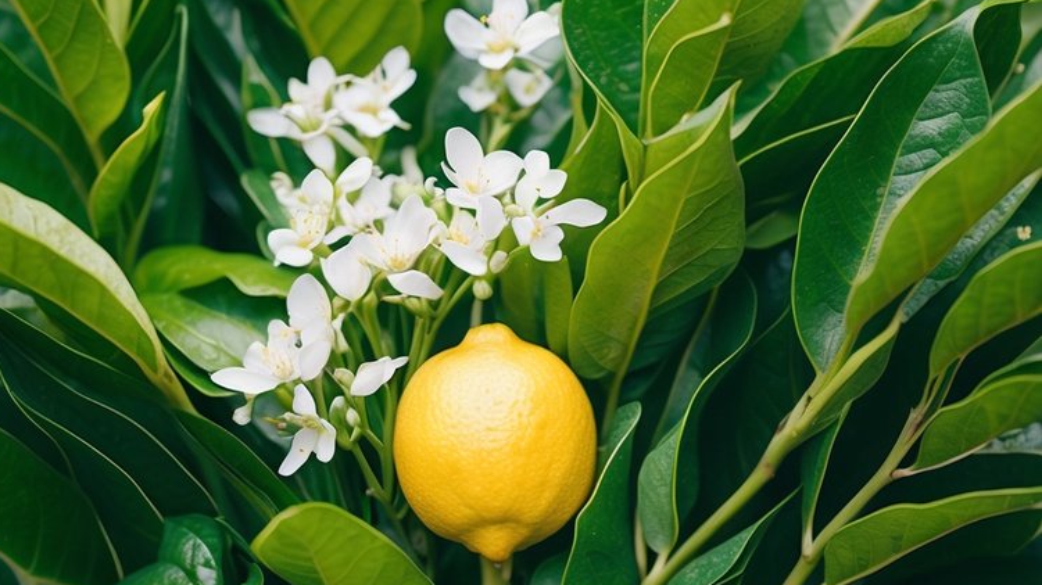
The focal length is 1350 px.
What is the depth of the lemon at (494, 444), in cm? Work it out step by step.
Edge pixels: (494, 324), (494, 565)
Real size ≈ 7.8 cm
Apparent size = 565 − 324 = 241 px
Distance from the camera = focal length × real size / apparent size = 1350 × 7.8 / 241 = 43.7 cm
